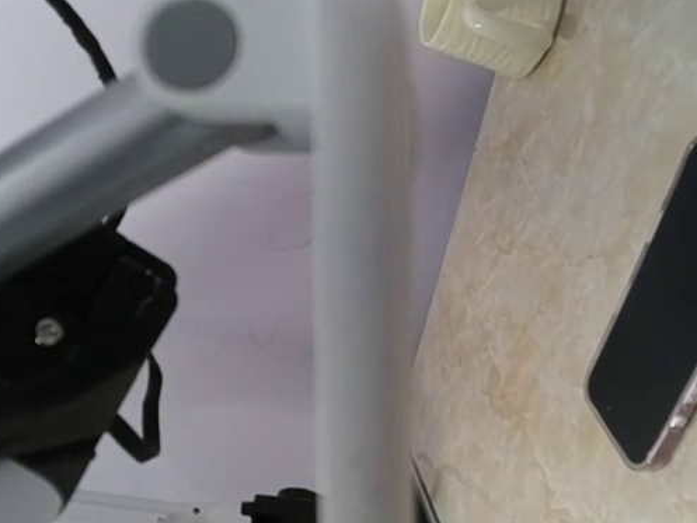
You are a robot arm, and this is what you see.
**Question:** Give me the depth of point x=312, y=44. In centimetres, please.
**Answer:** About 5.5 cm from the camera.

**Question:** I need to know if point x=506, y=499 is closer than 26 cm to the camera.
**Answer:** no

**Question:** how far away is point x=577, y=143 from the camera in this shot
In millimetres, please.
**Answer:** Depth: 454 mm.

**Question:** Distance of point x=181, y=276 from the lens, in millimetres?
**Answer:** Around 704 mm.

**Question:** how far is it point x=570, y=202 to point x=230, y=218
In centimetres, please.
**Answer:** About 35.2 cm.

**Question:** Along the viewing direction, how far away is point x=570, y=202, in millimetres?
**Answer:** 450 mm from the camera.

